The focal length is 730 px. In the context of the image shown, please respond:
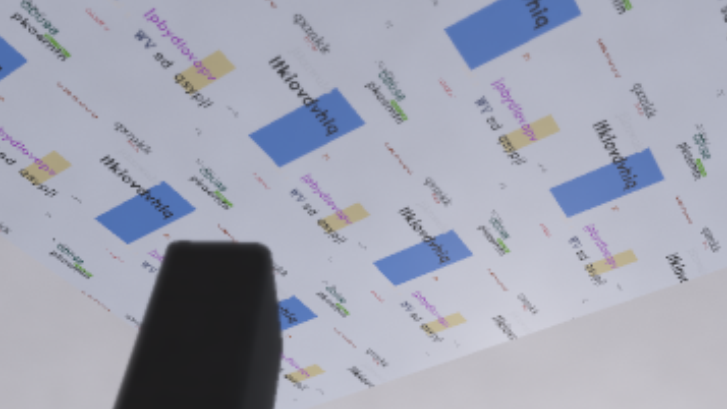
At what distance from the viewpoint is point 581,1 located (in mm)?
148

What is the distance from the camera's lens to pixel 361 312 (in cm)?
22.3

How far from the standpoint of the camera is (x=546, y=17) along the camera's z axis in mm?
151

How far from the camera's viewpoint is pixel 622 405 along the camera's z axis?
0.254 m

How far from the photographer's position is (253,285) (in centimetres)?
8.6

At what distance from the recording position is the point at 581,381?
0.245 metres

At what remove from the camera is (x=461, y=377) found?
24.6cm

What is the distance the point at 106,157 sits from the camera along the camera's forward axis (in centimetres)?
18.4

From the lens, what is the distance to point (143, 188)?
190 millimetres
